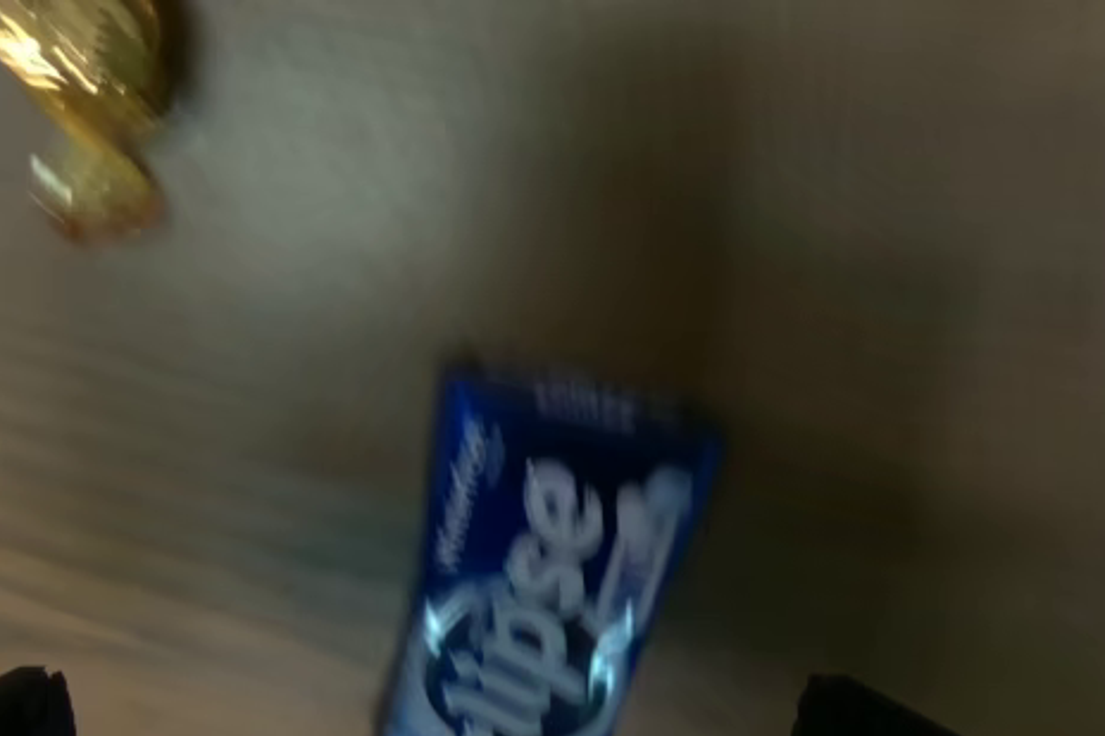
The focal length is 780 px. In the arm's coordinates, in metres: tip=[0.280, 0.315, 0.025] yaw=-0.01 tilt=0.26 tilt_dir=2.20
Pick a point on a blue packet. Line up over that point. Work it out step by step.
Blue packet: pixel (539, 625)
Spot straight below the gripper: (468, 590)
Gap right in the picture ≈ 0.011 m
Gap up in the picture ≈ -0.004 m
Picture right, in the arm's axes = (cos(yaw), sin(yaw)) = (cos(-0.01), sin(-0.01)) = (1.000, -0.010)
Picture up, in the arm's axes = (-sin(yaw), cos(yaw)) = (0.010, 1.000)
Move = gap right · picture right + gap up · picture up = 0.011 · (1.000, -0.010) + (-0.004) · (0.010, 1.000) = (0.011, -0.004) m
New position = tip + move = (0.280, 0.315) + (0.011, -0.004) = (0.291, 0.311) m
Distance to move = √(0.011² + (-0.004)²) = 0.012 m
Lined up before moving (within 0.02 m)? 0.012 < 0.02, so yes
